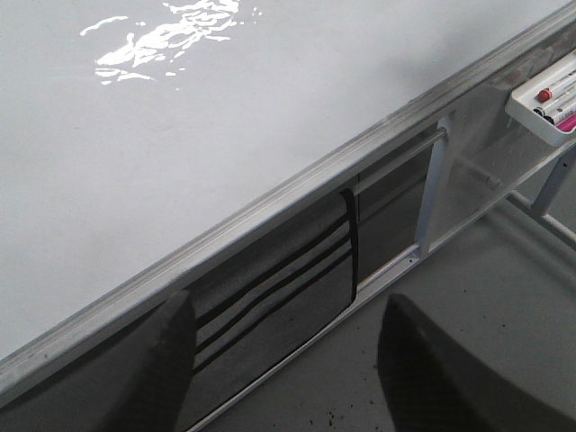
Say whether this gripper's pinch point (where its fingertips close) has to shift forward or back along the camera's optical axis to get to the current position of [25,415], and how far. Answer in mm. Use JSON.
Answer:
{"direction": "back", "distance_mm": 54}

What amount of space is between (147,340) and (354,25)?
306 mm

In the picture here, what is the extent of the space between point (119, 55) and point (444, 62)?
257 millimetres

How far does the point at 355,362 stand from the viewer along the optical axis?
41.97 inches

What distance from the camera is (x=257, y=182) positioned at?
33.2cm

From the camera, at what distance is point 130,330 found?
0.337m

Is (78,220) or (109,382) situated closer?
(109,382)

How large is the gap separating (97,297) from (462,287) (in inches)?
41.40

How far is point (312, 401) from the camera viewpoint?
1.027 meters

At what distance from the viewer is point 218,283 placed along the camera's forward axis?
0.426 m

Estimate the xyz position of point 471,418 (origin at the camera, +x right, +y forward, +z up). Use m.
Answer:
(0.027, 0.066, -0.032)

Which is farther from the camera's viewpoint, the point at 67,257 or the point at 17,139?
the point at 67,257

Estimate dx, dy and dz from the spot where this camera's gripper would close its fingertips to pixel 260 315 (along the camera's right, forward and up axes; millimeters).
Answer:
(-32, 390, -101)

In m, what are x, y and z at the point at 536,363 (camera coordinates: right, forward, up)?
(0.572, 1.032, -0.380)

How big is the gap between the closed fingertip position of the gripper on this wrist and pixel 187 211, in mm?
211

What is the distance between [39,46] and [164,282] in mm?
166

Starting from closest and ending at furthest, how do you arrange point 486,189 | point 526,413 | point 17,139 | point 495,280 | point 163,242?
point 526,413 → point 17,139 → point 163,242 → point 486,189 → point 495,280

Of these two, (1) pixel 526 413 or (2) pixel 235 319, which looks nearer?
(1) pixel 526 413

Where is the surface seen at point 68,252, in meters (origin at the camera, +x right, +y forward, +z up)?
(-0.141, 0.288, -0.035)

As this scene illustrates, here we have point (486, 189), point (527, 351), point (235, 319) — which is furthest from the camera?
point (527, 351)

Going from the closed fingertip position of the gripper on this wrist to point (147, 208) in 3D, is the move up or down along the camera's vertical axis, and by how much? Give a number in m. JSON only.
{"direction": "up", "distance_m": 0.026}

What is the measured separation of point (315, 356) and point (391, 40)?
891mm

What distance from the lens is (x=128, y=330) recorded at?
335 millimetres

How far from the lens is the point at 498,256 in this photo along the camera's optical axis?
3.947ft

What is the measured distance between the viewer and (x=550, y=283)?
1.142 metres

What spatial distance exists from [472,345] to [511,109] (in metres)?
0.718

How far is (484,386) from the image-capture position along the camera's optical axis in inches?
2.93
